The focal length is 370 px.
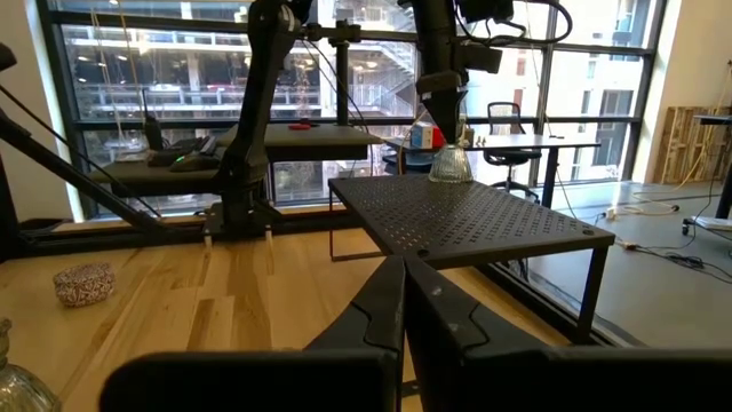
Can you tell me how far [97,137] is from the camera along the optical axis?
9.399ft

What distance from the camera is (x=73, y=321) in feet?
1.447

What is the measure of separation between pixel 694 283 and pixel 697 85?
9.092ft

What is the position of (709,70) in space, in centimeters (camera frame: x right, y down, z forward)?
(351.2, -144.2, 386.9)

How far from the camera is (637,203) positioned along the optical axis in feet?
12.203

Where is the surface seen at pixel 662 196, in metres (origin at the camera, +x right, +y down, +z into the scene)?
(3.071, -0.130, 3.922)

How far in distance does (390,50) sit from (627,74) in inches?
100.83

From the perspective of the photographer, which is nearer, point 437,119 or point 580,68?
point 437,119

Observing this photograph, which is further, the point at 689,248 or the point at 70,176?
the point at 689,248

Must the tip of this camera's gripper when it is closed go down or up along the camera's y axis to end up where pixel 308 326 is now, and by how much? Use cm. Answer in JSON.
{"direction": "down", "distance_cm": 12.0}

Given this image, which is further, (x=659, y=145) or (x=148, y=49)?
(x=659, y=145)

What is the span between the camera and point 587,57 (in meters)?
3.716

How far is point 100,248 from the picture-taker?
0.640 metres

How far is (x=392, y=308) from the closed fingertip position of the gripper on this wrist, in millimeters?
38

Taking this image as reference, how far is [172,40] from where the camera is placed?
2.844 metres

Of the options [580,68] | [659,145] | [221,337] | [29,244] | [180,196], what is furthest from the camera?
[659,145]

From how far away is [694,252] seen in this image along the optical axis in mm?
2693

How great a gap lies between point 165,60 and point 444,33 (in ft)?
10.020

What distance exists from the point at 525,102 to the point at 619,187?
65.95 inches

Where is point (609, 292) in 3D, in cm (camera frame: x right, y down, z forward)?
(139.4, 49.5, 219.0)

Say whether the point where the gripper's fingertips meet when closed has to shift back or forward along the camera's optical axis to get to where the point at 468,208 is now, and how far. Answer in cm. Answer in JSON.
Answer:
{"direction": "forward", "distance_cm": 31.8}

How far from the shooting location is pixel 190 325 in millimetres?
437

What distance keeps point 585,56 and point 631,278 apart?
2436 millimetres

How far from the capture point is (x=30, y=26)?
238.0cm

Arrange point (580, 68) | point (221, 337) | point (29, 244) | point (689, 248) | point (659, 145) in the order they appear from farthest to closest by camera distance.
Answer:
1. point (659, 145)
2. point (580, 68)
3. point (689, 248)
4. point (29, 244)
5. point (221, 337)

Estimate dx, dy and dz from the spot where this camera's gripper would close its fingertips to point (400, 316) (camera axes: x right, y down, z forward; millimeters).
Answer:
(-5, 2, -39)

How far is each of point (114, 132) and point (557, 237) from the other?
341.1 centimetres
